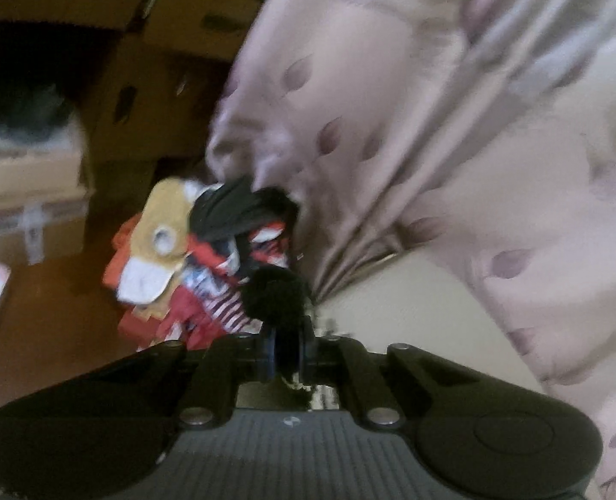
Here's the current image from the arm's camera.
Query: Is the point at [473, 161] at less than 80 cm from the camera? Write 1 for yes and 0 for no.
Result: 1
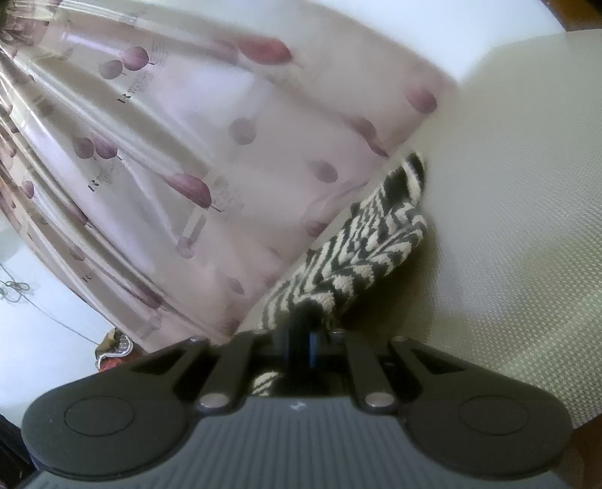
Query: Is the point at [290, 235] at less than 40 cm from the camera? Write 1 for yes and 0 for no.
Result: 0
